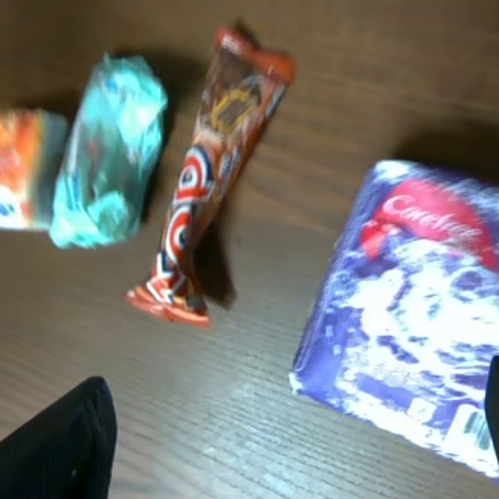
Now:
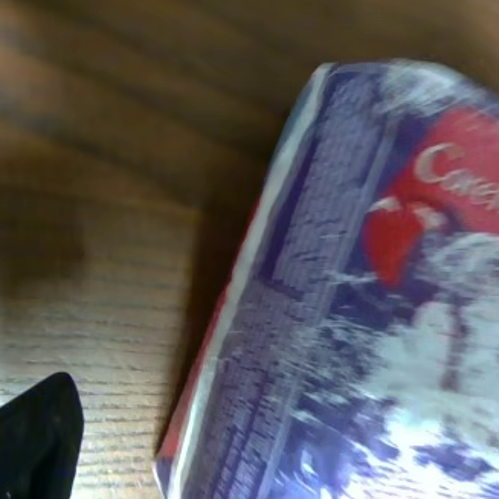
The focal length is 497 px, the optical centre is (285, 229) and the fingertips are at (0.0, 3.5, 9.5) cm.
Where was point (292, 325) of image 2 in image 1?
[331, 273]
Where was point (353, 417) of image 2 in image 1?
[349, 315]
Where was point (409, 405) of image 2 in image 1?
[370, 313]
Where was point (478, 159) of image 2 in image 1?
[424, 203]
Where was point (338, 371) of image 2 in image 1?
[342, 293]
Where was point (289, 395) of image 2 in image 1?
[325, 301]
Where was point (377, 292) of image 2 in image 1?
[364, 261]
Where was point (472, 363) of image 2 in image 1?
[407, 301]
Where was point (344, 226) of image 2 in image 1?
[354, 231]
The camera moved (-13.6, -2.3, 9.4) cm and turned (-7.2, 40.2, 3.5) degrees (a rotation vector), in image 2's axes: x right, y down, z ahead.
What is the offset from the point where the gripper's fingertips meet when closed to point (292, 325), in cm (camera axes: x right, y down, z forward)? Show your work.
In image 1: (331, 273)
Lens distortion: small
Without the rotation = (331, 273) rotated by (7.2, -40.2, -3.5) degrees = (-60, 219)
Parallax in x = -60 − 292 = -352 px
Pixels from centre = -60 − 285 = -345 px
Depth = (focal length × move right − pixels from centre × move ahead) ÷ parallax = (497 × (-13.6) − (-345) × 9.4) ÷ (-352) = (-6759.2 − (-3243)) ÷ (-352) = -3516.2 ÷ (-352) = 10.0 cm
Right of the camera = (x − centre x) × depth ÷ focal length = (292 − 285) × 10.0 ÷ 497 = 0.1 cm
Down from the camera = (y − centre y) × depth ÷ focal length = (325 − 229) × 10.0 ÷ 497 = 1.9 cm
From the fingertips = (right, down, depth) − fingertips = (0.1, 1.9, 10.0) − (0.0, 3.5, 9.5) = (0.1, -1.6, 0.5) cm
Between the fingers? maybe
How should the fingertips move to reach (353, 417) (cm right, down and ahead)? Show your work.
In image 1: (349, 315)
Lens distortion: small
Without the rotation = (349, 315) rotated by (7.2, -40.2, -3.5) degrees = (-30, 266)
Parallax in x = -30 − 353 = -383 px
Pixels from centre = -30 − 285 = -315 px
Depth = (focal length × move right − pixels from centre × move ahead) ÷ parallax = (497 × (-13.6) − (-315) × 9.4) ÷ (-383) = (-6759.2 − (-2961)) ÷ (-383) = -3798.2 ÷ (-383) = 9.9 cm
Right of the camera = (x − centre x) × depth ÷ focal length = (353 − 285) × 9.9 ÷ 497 = 1.4 cm
Down from the camera = (y − centre y) × depth ÷ focal length = (417 − 229) × 9.9 ÷ 497 = 3.7 cm
From the fingertips = (right, down, depth) − fingertips = (1.4, 3.7, 9.9) − (0.0, 3.5, 9.5) = (1.4, 0.2, 0.4) cm
Between the fingers? yes
